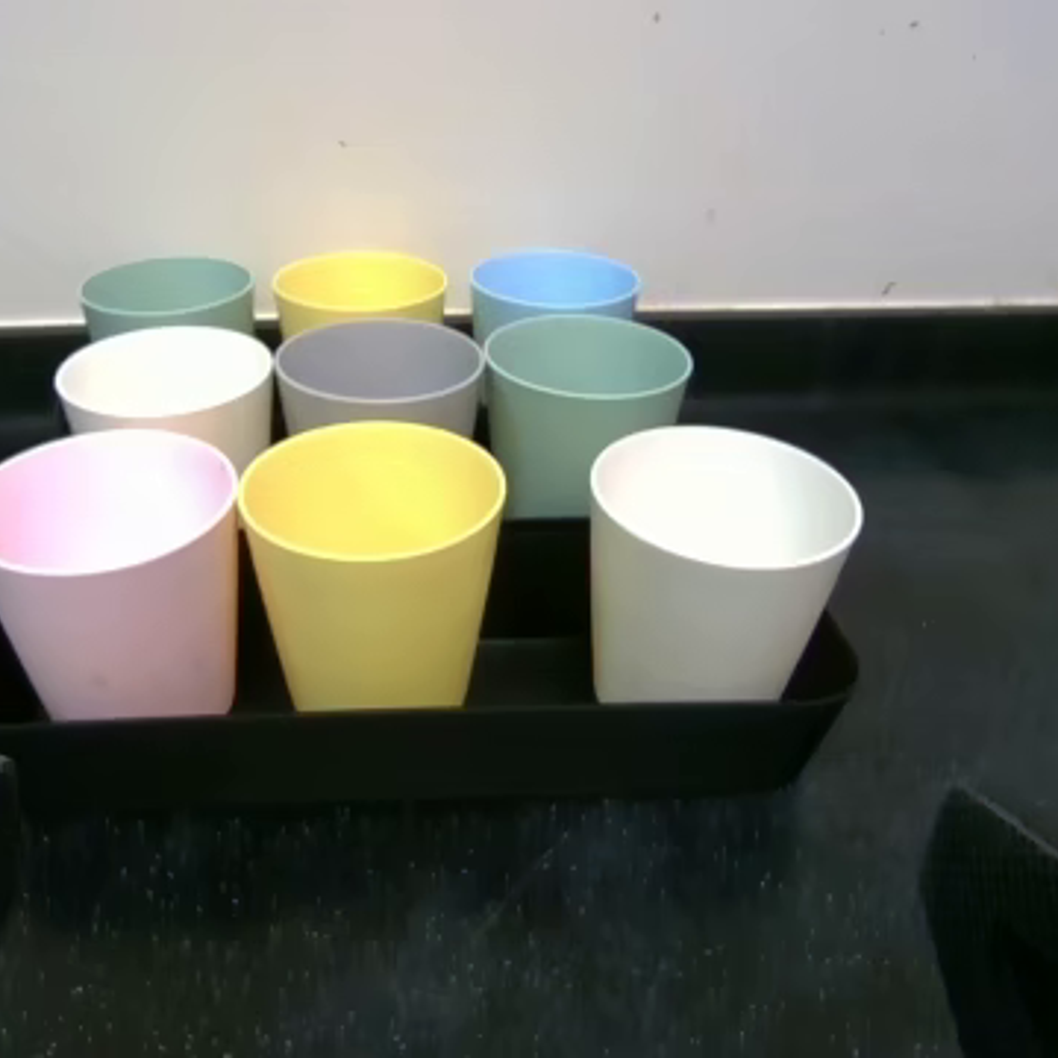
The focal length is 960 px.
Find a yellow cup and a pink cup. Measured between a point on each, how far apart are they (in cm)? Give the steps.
Yellow cup: at (371, 559), depth ≈ 24.3 cm
Pink cup: at (101, 574), depth ≈ 23.7 cm
Gap in the image plane ≈ 6.7 cm
Depth gap = 24.3 - 23.7 = 0.6 cm
Total distance = sqrt(gap in the image plane^2 + depth gap^2) = sqrt(6.7^2 + 0.6^2) = 6.7 cm
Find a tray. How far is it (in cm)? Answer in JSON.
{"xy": [383, 747], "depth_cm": 27.1}
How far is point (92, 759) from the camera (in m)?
0.27
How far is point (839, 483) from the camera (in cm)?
27.0
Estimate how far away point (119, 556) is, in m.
0.30
